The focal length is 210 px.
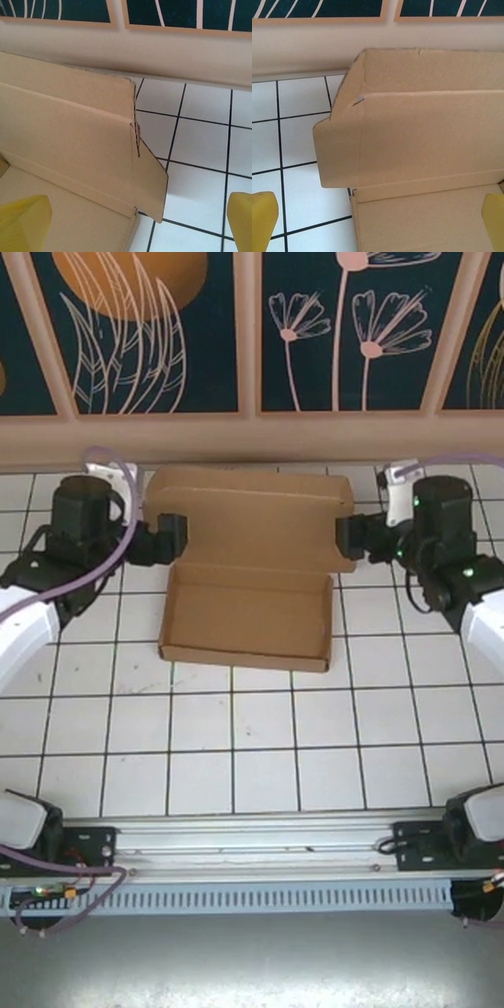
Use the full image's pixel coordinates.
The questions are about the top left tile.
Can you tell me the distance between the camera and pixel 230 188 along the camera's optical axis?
32.7 centimetres

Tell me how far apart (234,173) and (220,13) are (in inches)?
11.10

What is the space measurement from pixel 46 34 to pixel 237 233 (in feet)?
1.93

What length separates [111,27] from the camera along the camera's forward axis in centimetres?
45.8

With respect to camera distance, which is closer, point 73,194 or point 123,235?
point 123,235

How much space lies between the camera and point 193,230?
0.986 ft

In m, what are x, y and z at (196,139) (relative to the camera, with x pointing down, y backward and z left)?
(0.024, -0.387, -0.134)

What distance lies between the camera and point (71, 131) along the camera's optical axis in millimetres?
219

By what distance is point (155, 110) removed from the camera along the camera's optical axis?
439 mm

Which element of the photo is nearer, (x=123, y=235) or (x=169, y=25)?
(x=123, y=235)

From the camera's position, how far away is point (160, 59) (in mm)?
478

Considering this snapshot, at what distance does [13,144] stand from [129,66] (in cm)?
32.6

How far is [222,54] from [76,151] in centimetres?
35.8

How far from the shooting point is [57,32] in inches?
20.46

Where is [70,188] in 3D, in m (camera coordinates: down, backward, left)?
(0.106, -0.353, 0.095)

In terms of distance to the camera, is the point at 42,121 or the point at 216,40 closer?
the point at 42,121

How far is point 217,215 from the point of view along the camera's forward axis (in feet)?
1.01
